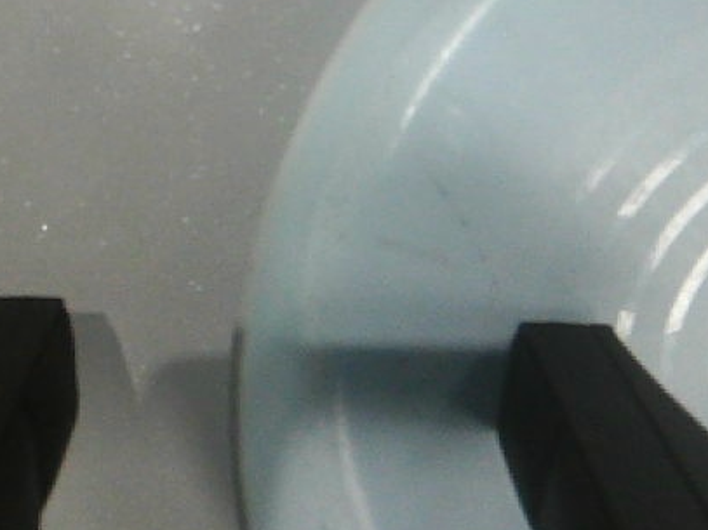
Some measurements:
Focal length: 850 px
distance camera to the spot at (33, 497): 94 mm
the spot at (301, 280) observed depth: 119 mm
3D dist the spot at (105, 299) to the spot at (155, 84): 34 mm
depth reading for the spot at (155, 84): 117 mm
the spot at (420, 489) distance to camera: 135 mm
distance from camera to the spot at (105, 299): 127 mm
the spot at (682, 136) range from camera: 120 mm
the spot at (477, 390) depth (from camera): 131 mm
